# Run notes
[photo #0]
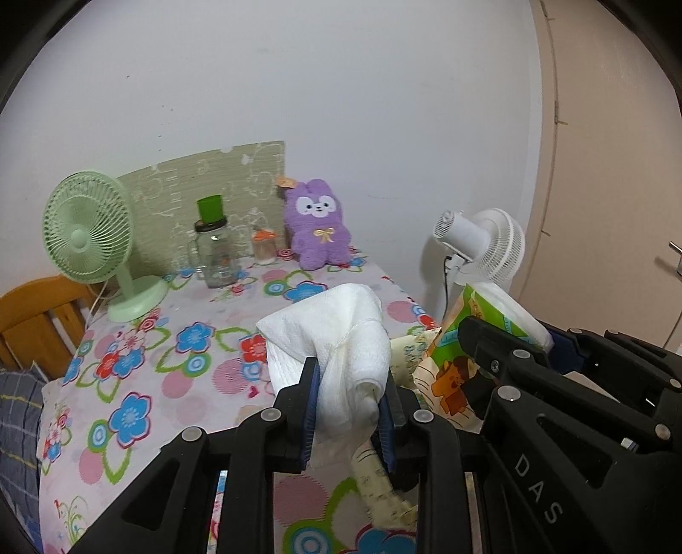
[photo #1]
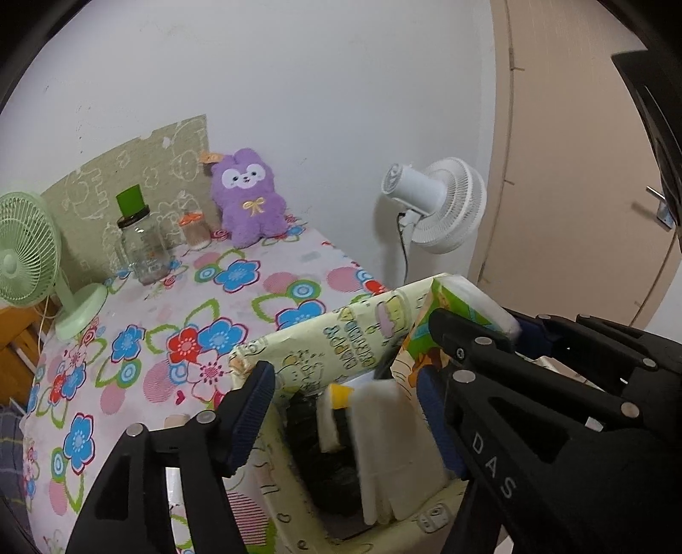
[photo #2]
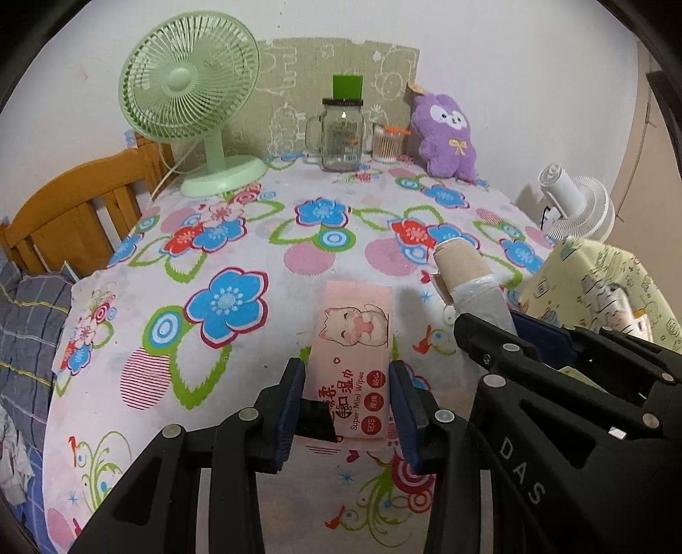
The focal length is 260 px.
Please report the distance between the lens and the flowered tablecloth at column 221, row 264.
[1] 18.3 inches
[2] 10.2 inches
2
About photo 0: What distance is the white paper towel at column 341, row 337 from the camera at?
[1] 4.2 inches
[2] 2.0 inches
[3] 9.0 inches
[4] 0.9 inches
1
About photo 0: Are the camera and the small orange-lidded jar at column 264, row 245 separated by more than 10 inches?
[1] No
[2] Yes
2
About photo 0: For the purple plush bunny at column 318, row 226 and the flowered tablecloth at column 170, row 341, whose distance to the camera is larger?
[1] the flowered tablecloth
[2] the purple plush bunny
2
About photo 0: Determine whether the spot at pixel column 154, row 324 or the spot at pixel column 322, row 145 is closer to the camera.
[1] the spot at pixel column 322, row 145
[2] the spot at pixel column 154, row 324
2
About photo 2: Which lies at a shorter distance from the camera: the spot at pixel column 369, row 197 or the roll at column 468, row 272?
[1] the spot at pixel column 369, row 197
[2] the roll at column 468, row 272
2
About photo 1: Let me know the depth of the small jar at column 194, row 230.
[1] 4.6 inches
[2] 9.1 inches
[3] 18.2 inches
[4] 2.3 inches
3
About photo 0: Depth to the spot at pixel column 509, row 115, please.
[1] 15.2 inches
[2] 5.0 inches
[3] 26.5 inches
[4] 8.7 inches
3
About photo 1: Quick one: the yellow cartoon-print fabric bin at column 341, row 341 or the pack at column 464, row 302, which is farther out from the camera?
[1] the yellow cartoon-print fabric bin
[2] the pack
1
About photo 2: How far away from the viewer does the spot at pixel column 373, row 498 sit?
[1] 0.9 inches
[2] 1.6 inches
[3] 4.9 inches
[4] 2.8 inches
3
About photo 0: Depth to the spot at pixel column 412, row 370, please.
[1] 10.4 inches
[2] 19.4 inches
1
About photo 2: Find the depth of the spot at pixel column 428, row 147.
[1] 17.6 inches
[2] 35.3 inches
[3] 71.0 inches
1
